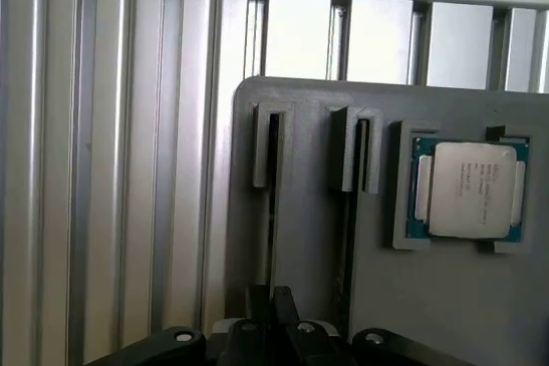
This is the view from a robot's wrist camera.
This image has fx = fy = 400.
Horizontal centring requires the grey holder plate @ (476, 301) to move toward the left.
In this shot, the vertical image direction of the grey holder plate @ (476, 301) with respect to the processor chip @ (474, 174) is down.
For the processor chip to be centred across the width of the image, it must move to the left.
